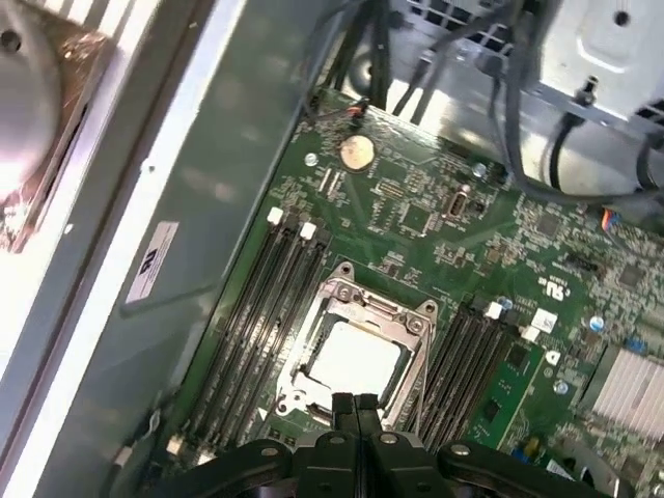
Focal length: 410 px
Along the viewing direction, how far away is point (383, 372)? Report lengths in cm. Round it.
24 cm

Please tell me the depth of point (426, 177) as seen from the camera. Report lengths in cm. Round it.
25 cm

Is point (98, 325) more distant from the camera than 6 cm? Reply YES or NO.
YES

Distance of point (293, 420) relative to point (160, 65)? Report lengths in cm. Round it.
21 cm

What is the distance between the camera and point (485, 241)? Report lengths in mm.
248 mm

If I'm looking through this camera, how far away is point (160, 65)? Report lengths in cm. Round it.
10 cm

